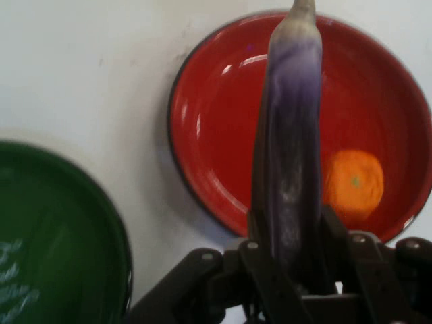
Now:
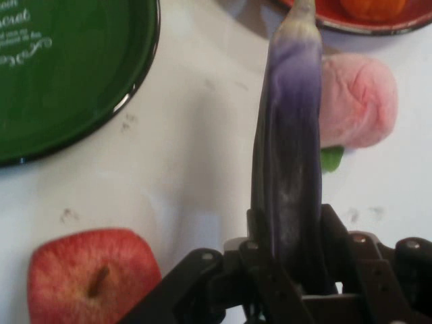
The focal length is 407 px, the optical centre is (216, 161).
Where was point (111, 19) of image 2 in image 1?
[91, 269]
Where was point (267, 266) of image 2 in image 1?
on the gripper
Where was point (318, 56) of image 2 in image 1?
moved
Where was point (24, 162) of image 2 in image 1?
out of view
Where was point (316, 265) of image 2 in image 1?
moved
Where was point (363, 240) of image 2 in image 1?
on the gripper
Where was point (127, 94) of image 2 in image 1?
out of view
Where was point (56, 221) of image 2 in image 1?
out of view
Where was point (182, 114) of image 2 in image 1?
out of view
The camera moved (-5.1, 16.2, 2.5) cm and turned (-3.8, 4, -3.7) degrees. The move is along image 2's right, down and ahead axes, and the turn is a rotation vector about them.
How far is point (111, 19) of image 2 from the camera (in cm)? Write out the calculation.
Same point in image 1: (91, 269)
Lens distortion: small
Corrected for the turn = (91, 269) rotated by (3.8, -4, 3.7) degrees = (55, 234)
Disparity in y = 234 - 19 = 215 px
Pixels from centre = 234 - 161 = 73 px
Depth = (focal length · move down - pixels from centre · move ahead) / disparity = (407 · 16.2 - 73 · 2.5) / 215 = (6593.4 - 182.5) / 215 = 6410.9 / 215 = 29.8 cm
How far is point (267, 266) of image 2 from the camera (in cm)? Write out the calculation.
Same point in image 1: it moves with the camera, so can't triangulate
Depth by eye ≈ 11.8 cm
